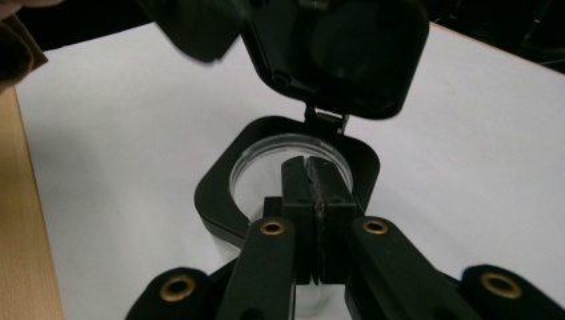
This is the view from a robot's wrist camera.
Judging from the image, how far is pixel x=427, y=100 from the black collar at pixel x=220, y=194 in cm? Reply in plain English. Best guess: 26.0 cm.
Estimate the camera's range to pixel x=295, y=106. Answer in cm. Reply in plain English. The depth is 29.7 cm.
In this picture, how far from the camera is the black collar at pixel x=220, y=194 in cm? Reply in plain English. It's 12.6 cm away.
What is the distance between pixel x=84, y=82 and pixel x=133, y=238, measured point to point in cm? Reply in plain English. Around 22.2 cm.
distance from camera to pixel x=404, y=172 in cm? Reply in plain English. About 24.0 cm.
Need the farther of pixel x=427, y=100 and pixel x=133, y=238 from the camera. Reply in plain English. Pixel x=427, y=100 is more distant.
